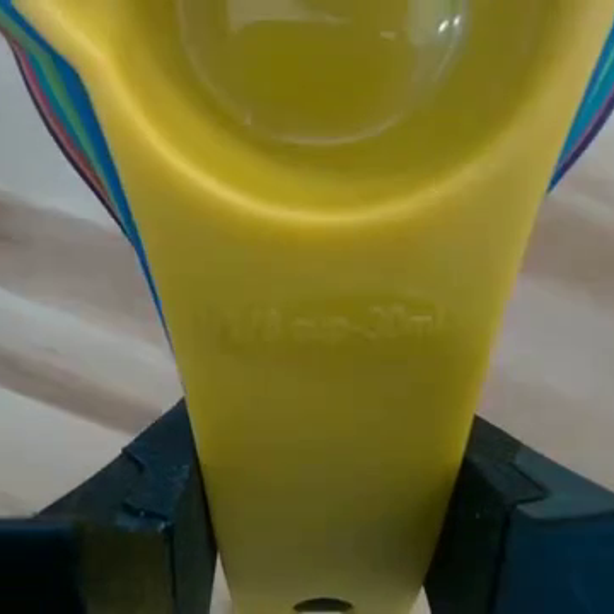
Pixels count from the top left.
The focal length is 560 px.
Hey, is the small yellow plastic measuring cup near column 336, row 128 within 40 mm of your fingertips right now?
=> No.
